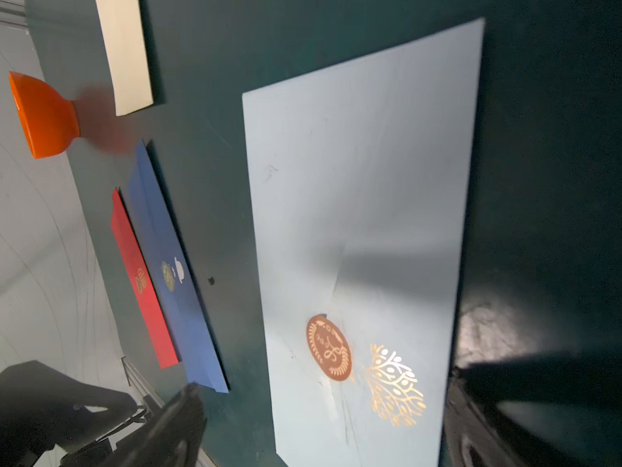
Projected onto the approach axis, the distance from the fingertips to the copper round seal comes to 4 centimeters.
